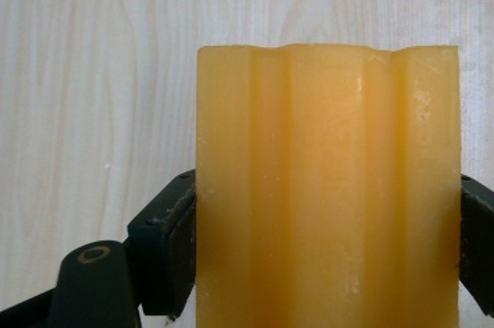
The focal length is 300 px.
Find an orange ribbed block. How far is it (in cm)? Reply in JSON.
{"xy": [329, 118], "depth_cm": 7.3}
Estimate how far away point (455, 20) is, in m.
0.181
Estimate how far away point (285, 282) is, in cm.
7.5
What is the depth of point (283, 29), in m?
0.190
